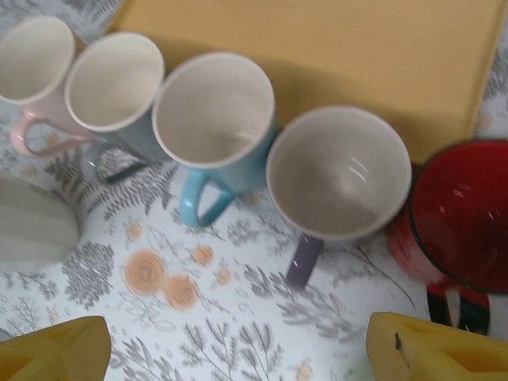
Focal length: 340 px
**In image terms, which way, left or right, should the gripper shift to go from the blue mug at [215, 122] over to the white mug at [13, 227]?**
Left.

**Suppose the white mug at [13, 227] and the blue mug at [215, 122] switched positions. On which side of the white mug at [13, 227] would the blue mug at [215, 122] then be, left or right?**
Left.

